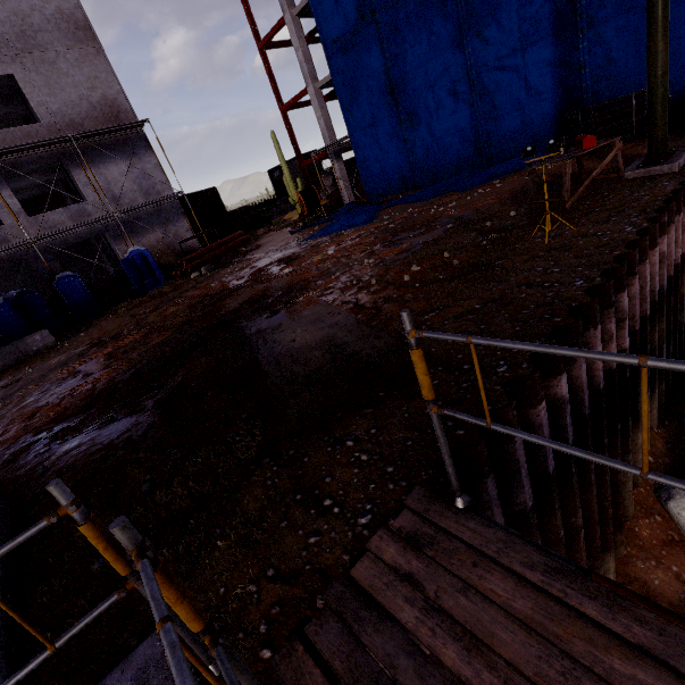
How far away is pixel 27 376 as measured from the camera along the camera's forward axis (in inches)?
423

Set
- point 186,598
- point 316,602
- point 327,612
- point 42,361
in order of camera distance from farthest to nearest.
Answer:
1. point 42,361
2. point 316,602
3. point 327,612
4. point 186,598

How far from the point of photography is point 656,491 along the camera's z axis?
253 inches

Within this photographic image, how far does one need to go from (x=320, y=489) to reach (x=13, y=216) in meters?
23.5

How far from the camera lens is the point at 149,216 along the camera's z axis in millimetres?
21976

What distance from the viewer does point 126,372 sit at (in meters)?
7.97

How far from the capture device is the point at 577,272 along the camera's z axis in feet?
16.0

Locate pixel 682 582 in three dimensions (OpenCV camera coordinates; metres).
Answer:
(5.41, 3.81, 5.93)

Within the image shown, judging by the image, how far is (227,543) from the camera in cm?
280

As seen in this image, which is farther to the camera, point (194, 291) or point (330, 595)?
point (194, 291)

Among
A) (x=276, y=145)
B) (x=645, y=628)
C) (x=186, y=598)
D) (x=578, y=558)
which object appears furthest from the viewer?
(x=276, y=145)

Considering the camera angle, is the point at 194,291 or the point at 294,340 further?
the point at 194,291

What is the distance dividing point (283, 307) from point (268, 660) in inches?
262

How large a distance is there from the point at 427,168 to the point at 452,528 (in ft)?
64.6

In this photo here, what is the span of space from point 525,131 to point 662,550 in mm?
14988

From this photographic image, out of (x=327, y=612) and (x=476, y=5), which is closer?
(x=327, y=612)

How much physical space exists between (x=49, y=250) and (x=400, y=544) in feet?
79.3

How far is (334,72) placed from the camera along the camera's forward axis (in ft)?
64.6

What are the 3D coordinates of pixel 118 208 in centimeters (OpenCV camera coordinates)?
(-1308, -786, 2094)

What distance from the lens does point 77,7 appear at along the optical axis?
61.3 feet

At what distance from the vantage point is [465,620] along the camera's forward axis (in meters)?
1.83

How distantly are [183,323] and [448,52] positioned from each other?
15.6 meters

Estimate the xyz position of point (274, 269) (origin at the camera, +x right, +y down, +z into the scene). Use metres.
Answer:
(-2.50, -2.68, 13.22)
